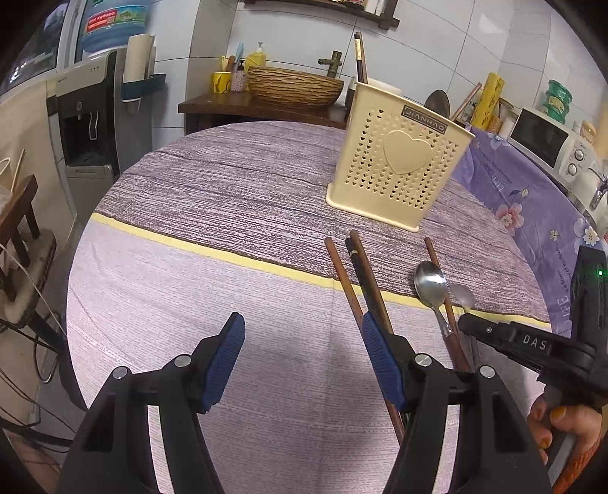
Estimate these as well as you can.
real distance point (326,429) to point (141,242): 22.1 centimetres
real distance point (322,247) to point (266,443): 18.0 centimetres
real distance point (229,198) to point (433,249): 26.1 centimetres
